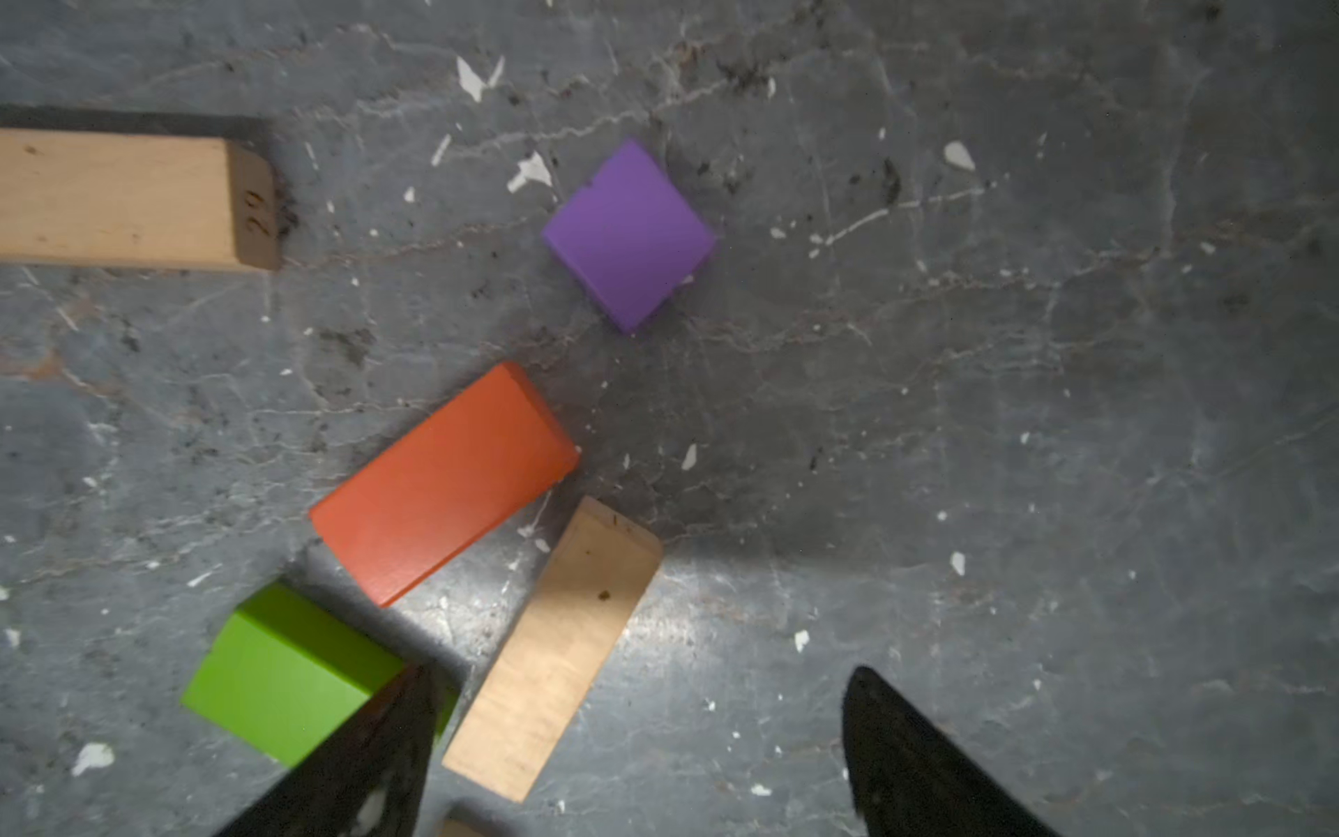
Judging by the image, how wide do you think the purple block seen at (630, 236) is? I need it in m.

0.029 m

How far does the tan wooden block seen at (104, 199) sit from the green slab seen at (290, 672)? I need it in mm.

110 mm

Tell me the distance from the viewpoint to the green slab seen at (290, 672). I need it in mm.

118 mm

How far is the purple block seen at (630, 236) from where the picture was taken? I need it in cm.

10.7 cm

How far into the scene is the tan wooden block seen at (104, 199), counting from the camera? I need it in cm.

10.2 cm

